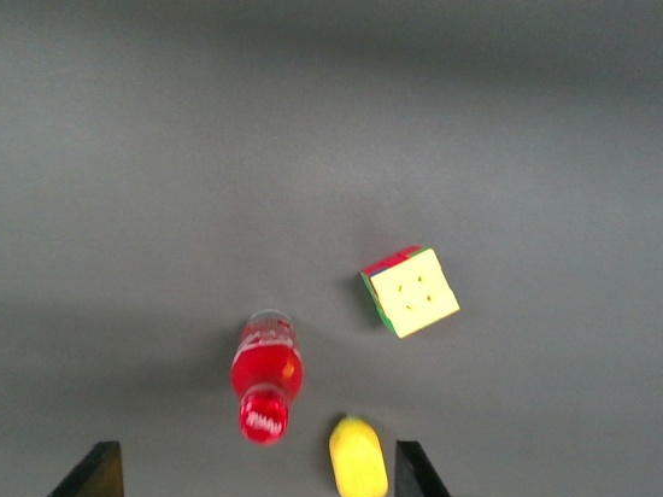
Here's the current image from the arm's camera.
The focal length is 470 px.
Standing equally far from each, which of the round cap at (262, 407) or the cube at (406, 284) would call for the shorter focal length to fill the shot? -> the cube
Supposing the image were spun a quarter turn four times, would the round cap at (262, 407) lie to the left or right of the cube at (406, 284)? -> left
A graduated filter darkens the photo progressively toward its bottom edge. Which of the cube at (406, 284) or the yellow fruit at (353, 445) gets darkened more? -> the yellow fruit
Which side edge of the image is the round cap at (262, 407) not nearer to than the cube at (406, 284), left or right? -> right
At a constant speed, which of the round cap at (262, 407) or the yellow fruit at (353, 445) would the camera reach sooner if heading straight for it? -> the round cap
